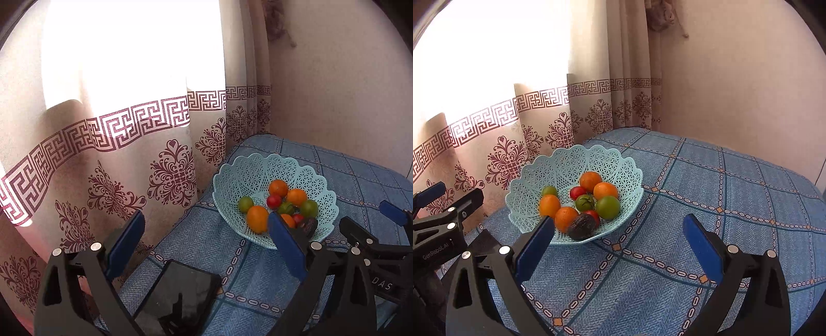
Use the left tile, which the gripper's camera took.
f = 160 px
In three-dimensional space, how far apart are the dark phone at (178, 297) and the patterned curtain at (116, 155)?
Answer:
Approx. 7.7 in
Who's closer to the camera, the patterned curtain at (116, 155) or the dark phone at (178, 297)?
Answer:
The dark phone
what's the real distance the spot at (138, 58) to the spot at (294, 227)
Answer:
Approx. 12.8 in
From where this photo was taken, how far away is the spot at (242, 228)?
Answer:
Approx. 8.5 in
